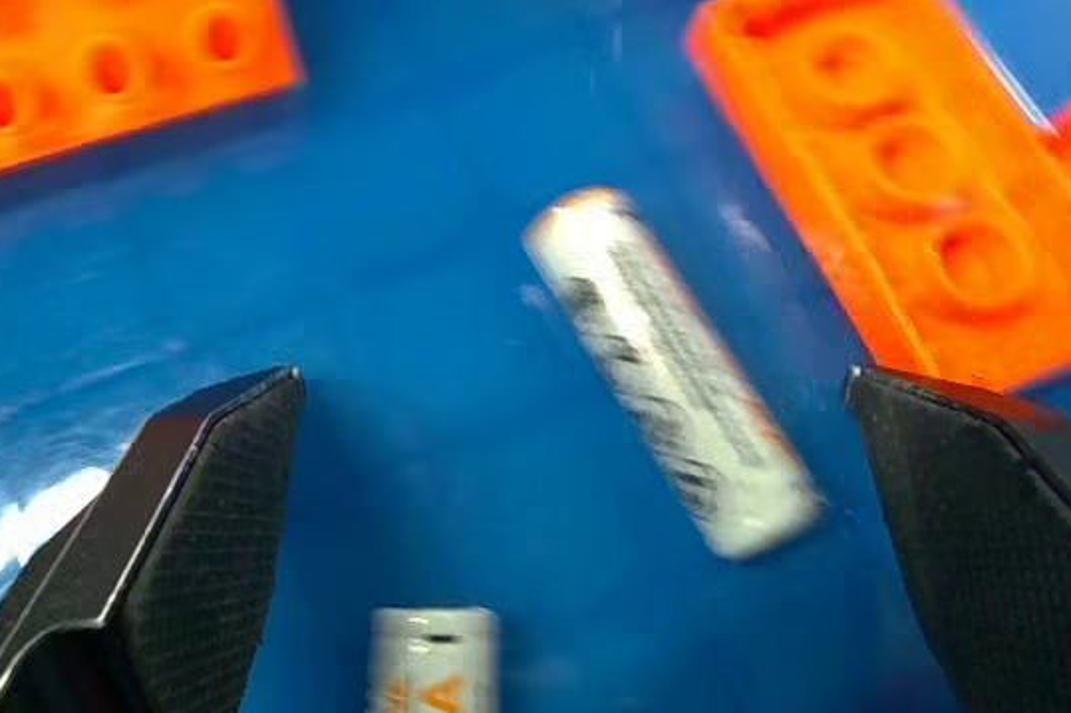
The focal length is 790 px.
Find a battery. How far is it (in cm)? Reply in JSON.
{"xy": [744, 485], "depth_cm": 9.4}
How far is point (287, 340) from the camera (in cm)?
10.9
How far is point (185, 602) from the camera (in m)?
0.065
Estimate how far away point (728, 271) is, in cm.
11.1
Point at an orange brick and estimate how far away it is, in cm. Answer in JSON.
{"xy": [950, 237], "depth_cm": 10.1}
